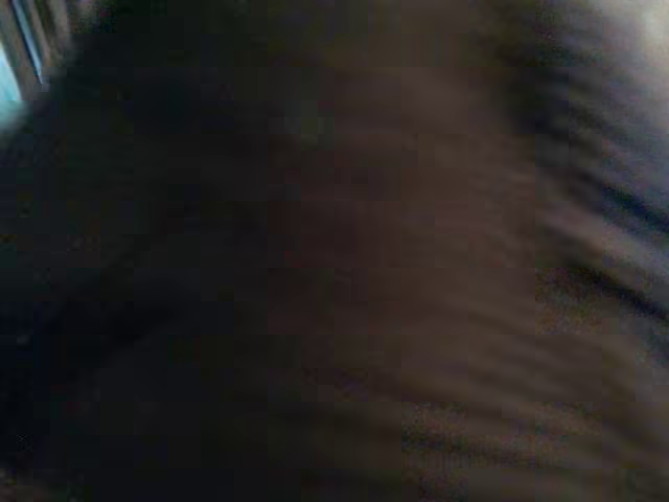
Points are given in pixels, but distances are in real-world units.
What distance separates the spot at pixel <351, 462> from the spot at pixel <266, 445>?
1.2 cm
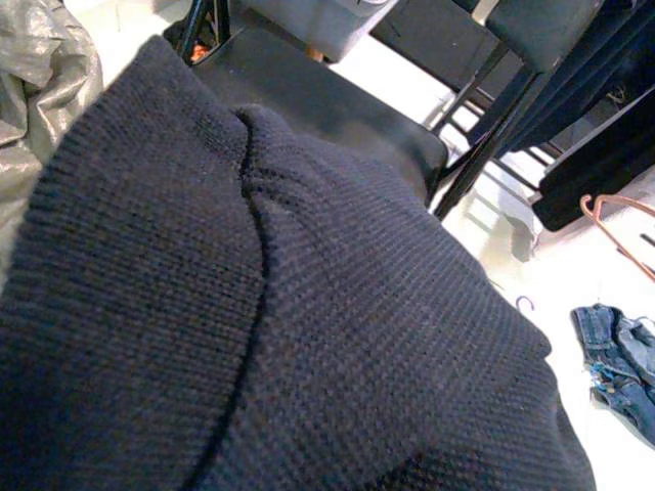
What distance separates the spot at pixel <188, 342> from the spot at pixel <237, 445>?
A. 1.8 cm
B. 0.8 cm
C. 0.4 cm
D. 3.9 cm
A
